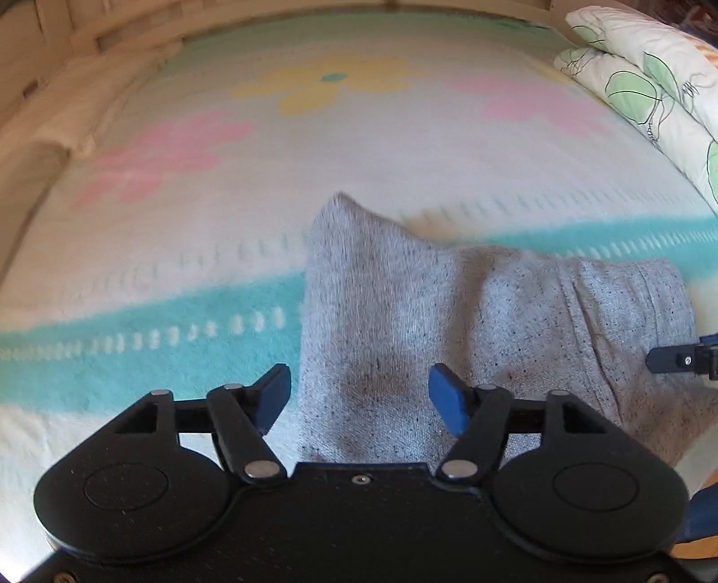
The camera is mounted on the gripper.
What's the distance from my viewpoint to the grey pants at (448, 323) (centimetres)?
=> Its depth is about 18.6 cm.
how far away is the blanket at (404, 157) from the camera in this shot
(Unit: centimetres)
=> Depth: 35.1 cm.
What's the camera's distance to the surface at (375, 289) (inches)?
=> The depth is 7.8 in.
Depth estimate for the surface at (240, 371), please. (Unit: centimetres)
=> The depth is 21.3 cm.
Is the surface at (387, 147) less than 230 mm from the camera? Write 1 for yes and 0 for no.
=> 0
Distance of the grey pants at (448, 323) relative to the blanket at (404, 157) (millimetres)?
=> Just about 235 mm.
